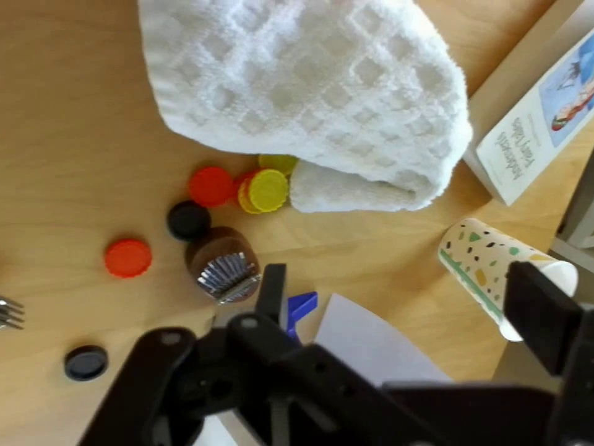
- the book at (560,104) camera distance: 41.4 cm
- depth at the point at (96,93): 28.9 cm
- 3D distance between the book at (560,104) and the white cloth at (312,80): 29.2 cm
